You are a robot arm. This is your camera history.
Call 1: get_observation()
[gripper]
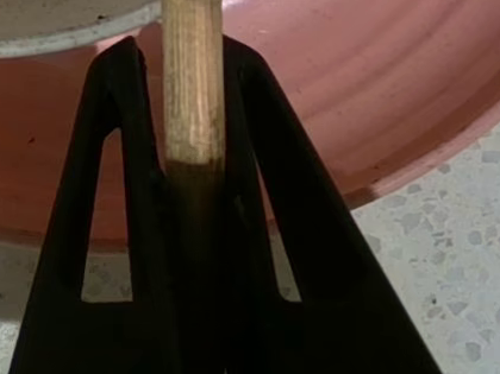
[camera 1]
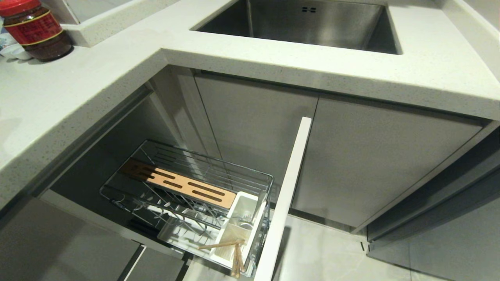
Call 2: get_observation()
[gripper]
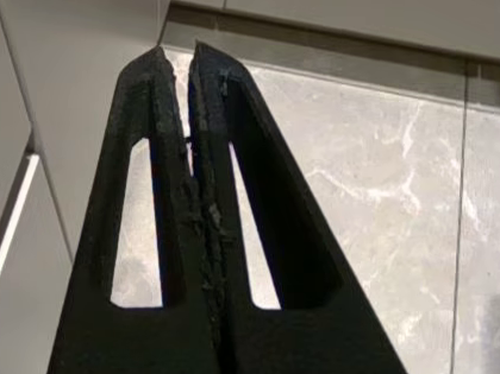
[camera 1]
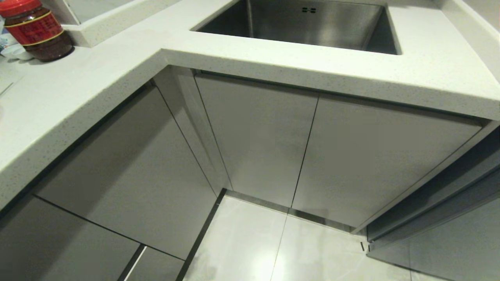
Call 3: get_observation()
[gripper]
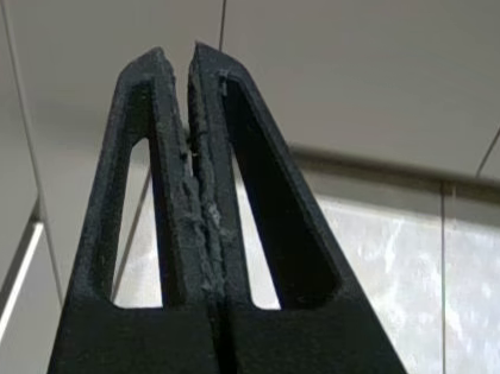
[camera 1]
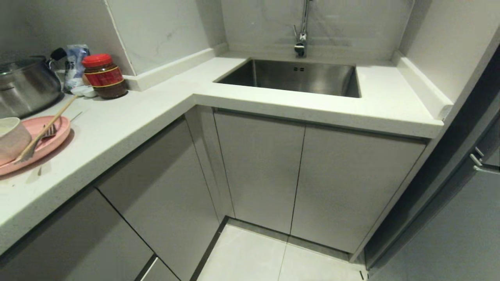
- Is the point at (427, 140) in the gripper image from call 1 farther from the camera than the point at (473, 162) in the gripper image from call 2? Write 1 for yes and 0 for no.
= 0
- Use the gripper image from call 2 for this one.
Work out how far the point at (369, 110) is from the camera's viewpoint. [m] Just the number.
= 0.998
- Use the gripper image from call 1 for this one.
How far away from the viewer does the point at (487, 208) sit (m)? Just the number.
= 0.176
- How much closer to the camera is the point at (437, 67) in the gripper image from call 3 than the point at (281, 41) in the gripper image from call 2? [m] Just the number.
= 0.152
